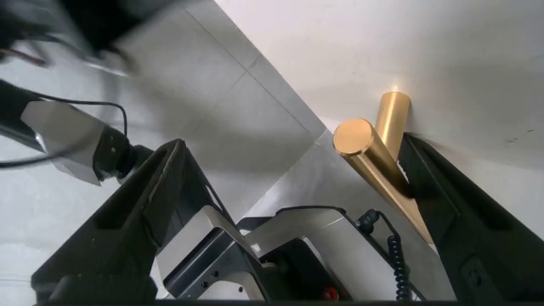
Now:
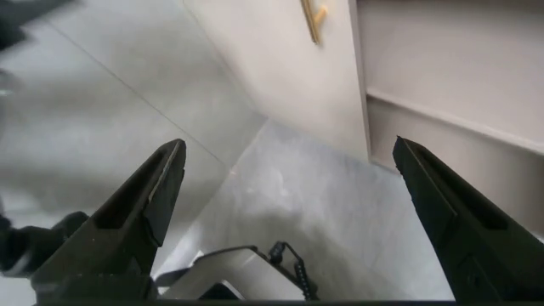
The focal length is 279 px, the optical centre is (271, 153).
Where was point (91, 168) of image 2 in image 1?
[185, 113]
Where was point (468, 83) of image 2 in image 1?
out of view
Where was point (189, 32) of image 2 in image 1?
out of view
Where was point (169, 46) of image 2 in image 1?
out of view
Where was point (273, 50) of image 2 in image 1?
out of view
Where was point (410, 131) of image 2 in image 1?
out of view
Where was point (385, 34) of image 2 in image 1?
out of view
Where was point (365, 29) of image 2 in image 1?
out of view
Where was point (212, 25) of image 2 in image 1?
out of view
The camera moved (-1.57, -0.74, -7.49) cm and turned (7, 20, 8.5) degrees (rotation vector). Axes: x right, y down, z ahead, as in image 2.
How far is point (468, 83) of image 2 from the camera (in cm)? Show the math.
Same point in image 1: out of view, so can't triangulate
Estimated depth: about 44.3 cm
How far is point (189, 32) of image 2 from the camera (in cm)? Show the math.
Same point in image 1: out of view, so can't triangulate
Estimated depth: about 67.4 cm
